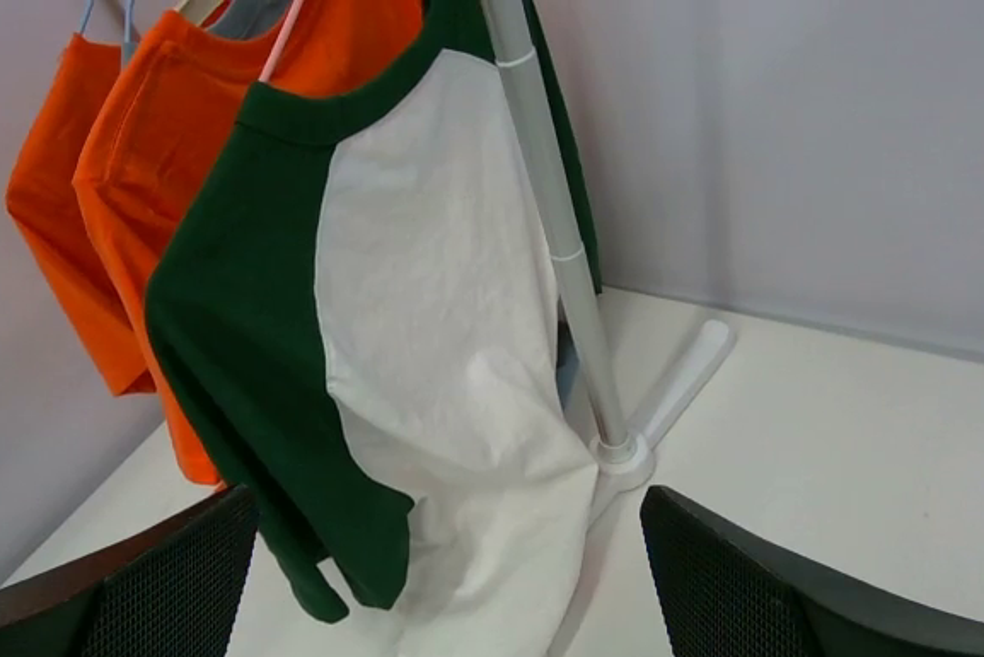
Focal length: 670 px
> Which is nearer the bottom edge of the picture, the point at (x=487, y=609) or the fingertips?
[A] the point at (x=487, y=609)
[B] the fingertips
[A]
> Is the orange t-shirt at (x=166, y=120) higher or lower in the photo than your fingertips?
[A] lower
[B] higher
[B]
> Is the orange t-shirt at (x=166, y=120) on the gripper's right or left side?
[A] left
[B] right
[A]
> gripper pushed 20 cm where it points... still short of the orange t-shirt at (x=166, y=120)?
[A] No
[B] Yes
[B]
